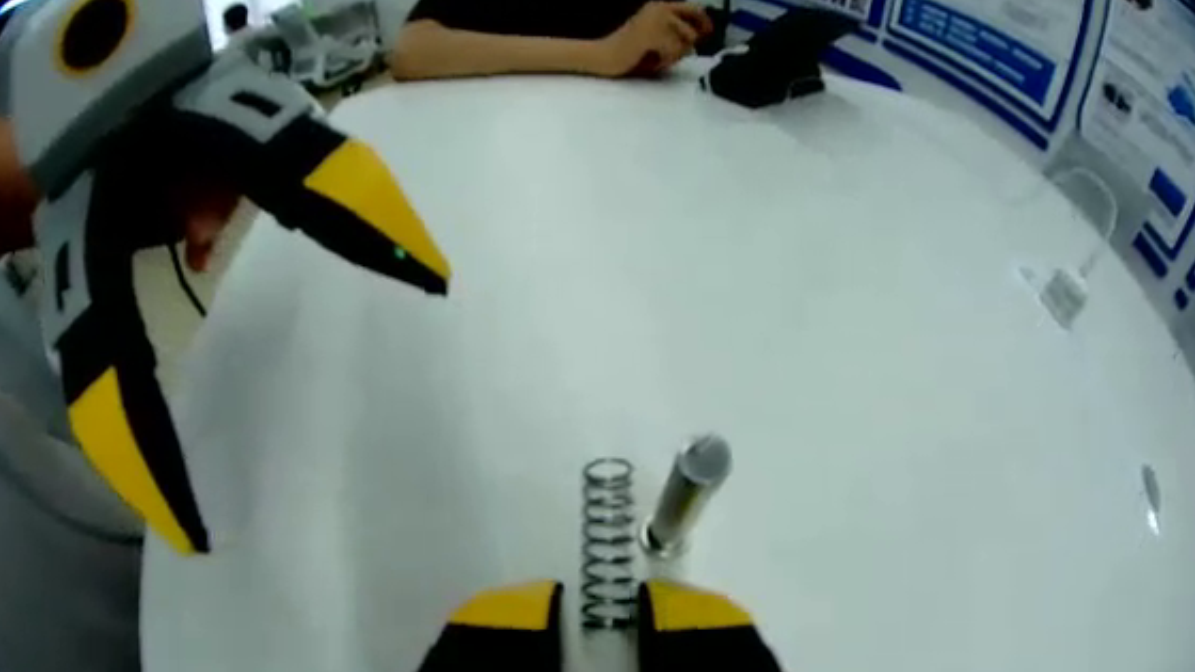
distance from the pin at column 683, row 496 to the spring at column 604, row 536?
0.049m or so.

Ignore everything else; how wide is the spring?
Probably around 0.017m.

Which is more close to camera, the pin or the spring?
The pin is closer.

